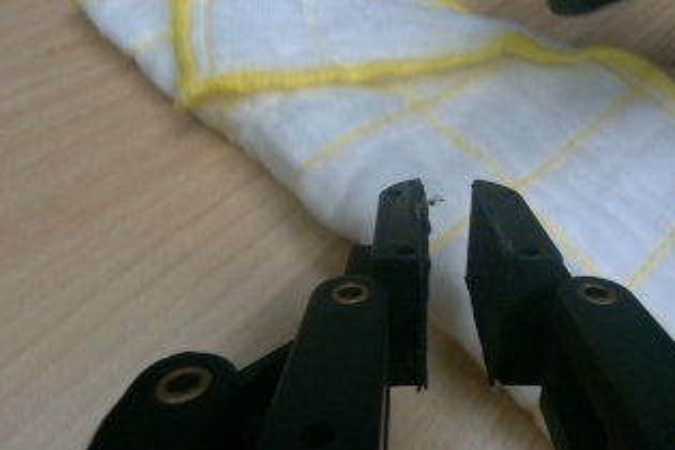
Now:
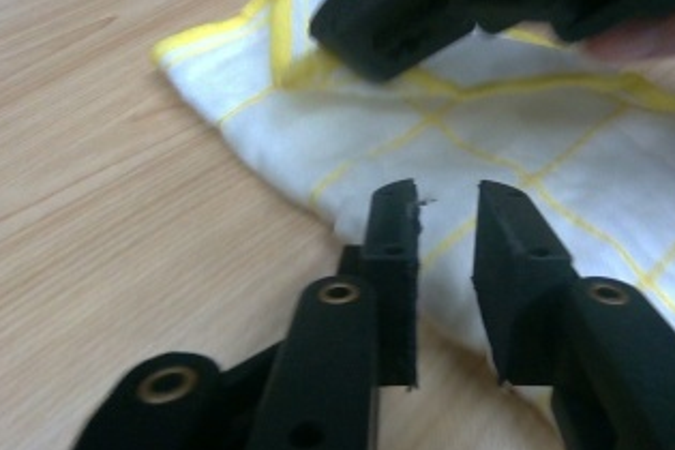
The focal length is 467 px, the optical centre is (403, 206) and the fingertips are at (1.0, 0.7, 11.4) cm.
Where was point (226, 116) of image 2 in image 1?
[141, 47]
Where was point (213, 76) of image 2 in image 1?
[130, 11]
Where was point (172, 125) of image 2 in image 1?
[88, 58]
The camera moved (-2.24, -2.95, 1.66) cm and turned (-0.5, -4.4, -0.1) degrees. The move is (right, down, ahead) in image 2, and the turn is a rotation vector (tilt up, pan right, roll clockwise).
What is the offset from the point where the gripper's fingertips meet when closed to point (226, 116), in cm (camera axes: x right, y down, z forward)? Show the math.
In image 1: (141, 47)
Lens distortion: small
With the camera's turn undone = (141, 47) rotated by (0.5, 4.4, 0.1) degrees = (186, 48)
Shift in y = 48 − 116 = -68 px
Pixels from centre = 48 − 206 = -158 px
Depth = (focal length × move down − pixels from centre × move ahead) / shift = (467 × (-2.95) − (-158) × 1.66) / (-68) = (-1377.65 − (-262.28)) / (-68) = -1115.37 / (-68) = 16.4 cm
Right of the camera = (x − centre x) × depth / focal length = (226 − 403) × 16.4 / 467 = -6.2 cm
Down from the camera = (y − centre y) × depth / focal length = (116 − 206) × 16.4 / 467 = -3.2 cm
Offset = (right, down, depth) − fingertips = (-6.2, -3.2, 16.4) − (1.0, 0.7, 11.4) = (-7.2, -3.9, 5.0) cm
Between the fingers? no
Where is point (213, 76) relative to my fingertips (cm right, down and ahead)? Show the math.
In image 1: (130, 11)
Lens distortion: small
With the camera's turn undone = (130, 11) rotated by (0.5, 4.4, 0.1) degrees = (176, 14)
Shift in y = 14 − 76 = -62 px
Pixels from centre = 14 − 206 = -192 px
Depth = (focal length × move down − pixels from centre × move ahead) / shift = (467 × (-2.95) − (-192) × 1.66) / (-62) = (-1377.65 − (-318.72)) / (-62) = -1058.93 / (-62) = 17.1 cm
Right of the camera = (x − centre x) × depth / focal length = (213 − 403) × 17.1 / 467 = -7.0 cm
Down from the camera = (y − centre y) × depth / focal length = (76 − 206) × 17.1 / 467 = -4.8 cm
Offset = (right, down, depth) − fingertips = (-7.0, -4.8, 17.1) − (1.0, 0.7, 11.4) = (-8.0, -5.5, 5.7) cm
Between the fingers? no
